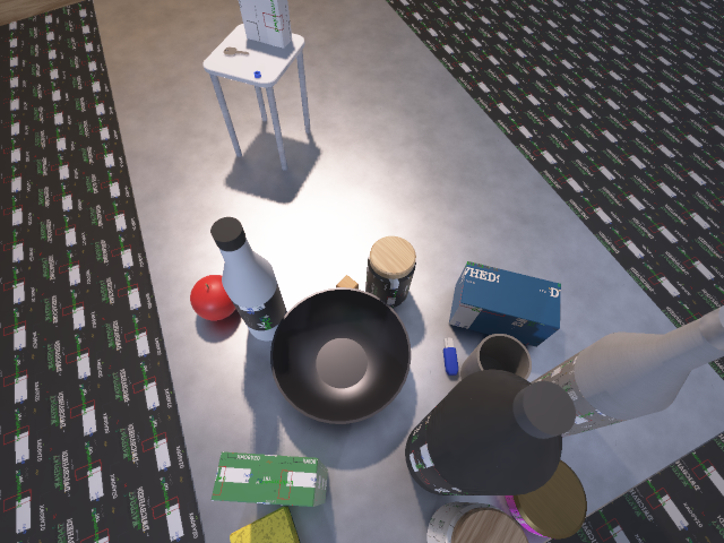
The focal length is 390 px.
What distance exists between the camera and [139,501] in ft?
3.292

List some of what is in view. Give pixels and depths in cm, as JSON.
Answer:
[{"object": "can", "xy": [552, 506], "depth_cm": 43.9}, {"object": "bottle", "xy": [491, 437], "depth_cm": 25.4}, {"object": "bowl", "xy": [341, 355], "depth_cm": 55.0}]

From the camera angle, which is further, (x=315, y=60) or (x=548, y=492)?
(x=315, y=60)

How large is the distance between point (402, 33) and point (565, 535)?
1038 mm

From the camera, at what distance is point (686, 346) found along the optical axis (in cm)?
29.3

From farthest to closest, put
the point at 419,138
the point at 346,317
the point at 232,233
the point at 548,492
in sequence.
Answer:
the point at 419,138
the point at 346,317
the point at 548,492
the point at 232,233

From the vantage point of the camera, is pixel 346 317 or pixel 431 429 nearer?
pixel 431 429

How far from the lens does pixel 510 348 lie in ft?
1.666

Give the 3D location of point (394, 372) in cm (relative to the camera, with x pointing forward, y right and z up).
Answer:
(51.8, 4.3, -13.4)

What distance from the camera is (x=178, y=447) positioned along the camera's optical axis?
3.507 ft

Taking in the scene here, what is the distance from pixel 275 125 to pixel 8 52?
7.278 feet

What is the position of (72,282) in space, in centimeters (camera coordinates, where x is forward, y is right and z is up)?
(130.9, -97.0, -3.6)

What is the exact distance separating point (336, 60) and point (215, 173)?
1.364ft

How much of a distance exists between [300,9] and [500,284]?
2.981 feet

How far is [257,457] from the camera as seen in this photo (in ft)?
1.065

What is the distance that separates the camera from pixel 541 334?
53.2 centimetres

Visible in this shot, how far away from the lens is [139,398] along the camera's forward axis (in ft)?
3.705

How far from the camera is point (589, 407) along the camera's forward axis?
0.387 metres
